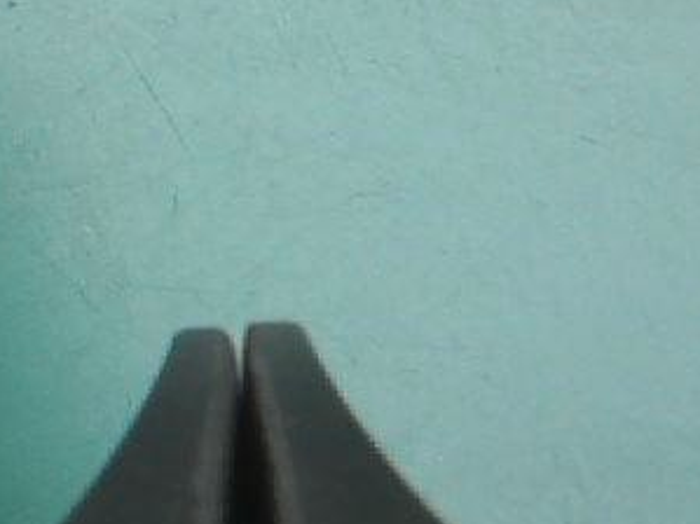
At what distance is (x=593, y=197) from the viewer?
0.314m

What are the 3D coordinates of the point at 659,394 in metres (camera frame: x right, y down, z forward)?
(0.073, 0.031, 0.294)

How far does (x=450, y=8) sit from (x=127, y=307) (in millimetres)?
129

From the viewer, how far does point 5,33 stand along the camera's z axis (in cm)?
32.1

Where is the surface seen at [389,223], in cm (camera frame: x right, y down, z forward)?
(1.0, -1.0, 30.6)

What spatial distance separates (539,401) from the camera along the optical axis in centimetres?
29.1

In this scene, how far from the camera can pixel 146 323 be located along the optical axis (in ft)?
0.952

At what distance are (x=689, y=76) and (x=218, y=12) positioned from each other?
13.3cm

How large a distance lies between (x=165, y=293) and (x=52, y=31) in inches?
3.47

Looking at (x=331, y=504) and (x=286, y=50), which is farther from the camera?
(x=286, y=50)

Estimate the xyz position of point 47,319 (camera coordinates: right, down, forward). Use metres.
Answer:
(-0.075, 0.015, 0.288)

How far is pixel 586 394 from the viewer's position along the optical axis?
29.3 cm

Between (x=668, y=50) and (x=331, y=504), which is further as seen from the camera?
(x=668, y=50)

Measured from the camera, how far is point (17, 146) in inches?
12.07

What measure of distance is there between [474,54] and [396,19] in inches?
0.96

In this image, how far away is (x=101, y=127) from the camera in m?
0.311

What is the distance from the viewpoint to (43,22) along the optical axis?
323 millimetres

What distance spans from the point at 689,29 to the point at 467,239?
96mm

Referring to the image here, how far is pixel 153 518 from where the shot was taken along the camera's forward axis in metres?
0.083

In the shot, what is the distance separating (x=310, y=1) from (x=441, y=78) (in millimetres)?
45

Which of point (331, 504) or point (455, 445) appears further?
point (455, 445)
